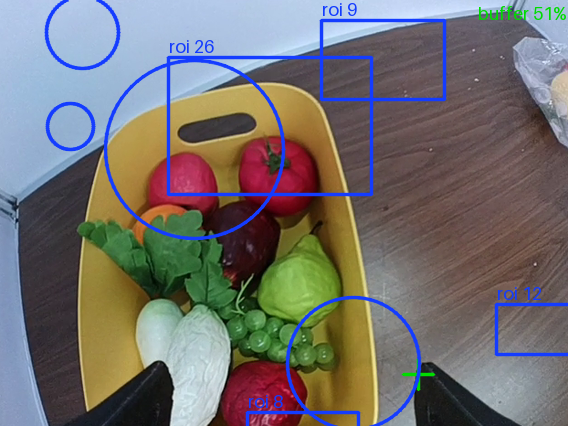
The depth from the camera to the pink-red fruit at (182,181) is 28.3 cm.
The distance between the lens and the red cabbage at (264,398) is 19.8 cm.
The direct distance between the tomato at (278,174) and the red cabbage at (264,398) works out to 18.9 cm.
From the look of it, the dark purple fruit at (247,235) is 24.9 cm from the camera.
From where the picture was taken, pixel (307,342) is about 24.4 cm away.
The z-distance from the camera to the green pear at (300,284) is 23.0 cm.
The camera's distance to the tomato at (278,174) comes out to 27.7 cm.
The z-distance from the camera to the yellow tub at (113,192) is 26.0 cm.
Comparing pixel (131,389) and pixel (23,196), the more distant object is pixel (23,196).
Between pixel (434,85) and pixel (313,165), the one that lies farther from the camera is pixel (434,85).
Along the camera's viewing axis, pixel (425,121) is 36.3 cm out.
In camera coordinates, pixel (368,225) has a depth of 31.7 cm.
